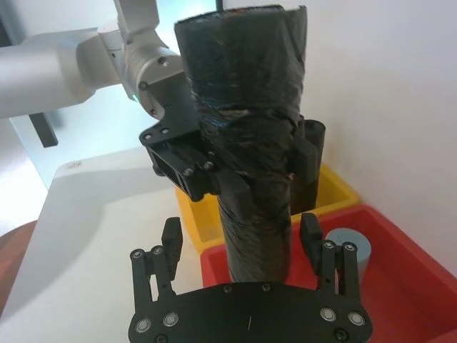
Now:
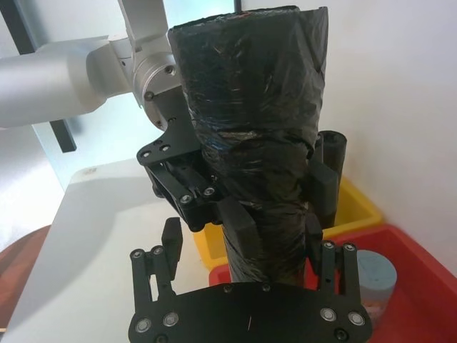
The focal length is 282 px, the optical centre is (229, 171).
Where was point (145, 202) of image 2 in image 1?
[133, 194]
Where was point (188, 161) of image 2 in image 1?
[187, 141]
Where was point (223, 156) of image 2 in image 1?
[222, 131]
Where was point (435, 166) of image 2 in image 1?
[404, 150]
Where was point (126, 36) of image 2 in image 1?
[116, 28]
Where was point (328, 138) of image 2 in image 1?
[308, 126]
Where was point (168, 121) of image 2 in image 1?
[165, 107]
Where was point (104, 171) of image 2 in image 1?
[89, 164]
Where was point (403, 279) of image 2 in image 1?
[377, 254]
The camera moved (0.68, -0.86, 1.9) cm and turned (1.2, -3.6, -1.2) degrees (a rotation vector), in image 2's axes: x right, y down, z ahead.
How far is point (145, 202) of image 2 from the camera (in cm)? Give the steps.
In image 1: (133, 194)
Lens distortion: small
Without the rotation = (133, 194) rotated by (-1.2, 3.6, 1.2) degrees = (152, 198)
Shift in x = 152 − 145 = 7 px, too small to triangulate
Depth by eye ≈ 55.2 cm
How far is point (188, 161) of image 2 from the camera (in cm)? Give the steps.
In image 1: (187, 141)
Lens distortion: small
Without the rotation = (187, 141) rotated by (-1.2, 3.6, 1.2) degrees = (206, 146)
Shift in x = 206 − 188 = 18 px
Pixels from centre = 206 − 229 = -23 px
Depth = (focal length × move right − pixels from centre × move ahead) ÷ shift = (282 × 0.68 − (-23) × 1.9) ÷ 18 = (191.76 − (-43.7)) ÷ 18 = 235.46 ÷ 18 = 13.1 cm
